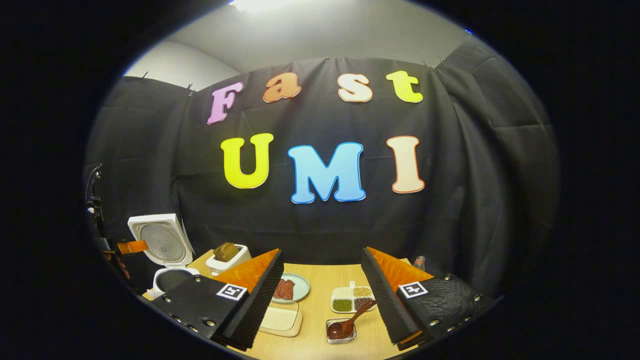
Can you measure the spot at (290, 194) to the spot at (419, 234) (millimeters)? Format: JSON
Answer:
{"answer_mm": 692}
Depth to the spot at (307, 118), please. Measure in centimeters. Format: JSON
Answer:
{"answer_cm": 72}
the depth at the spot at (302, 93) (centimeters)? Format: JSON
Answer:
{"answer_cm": 72}
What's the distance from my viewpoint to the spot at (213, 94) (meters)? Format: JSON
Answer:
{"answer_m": 0.70}
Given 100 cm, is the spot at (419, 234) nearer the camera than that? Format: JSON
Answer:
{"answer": true}
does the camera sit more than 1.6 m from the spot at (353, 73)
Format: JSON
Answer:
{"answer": false}
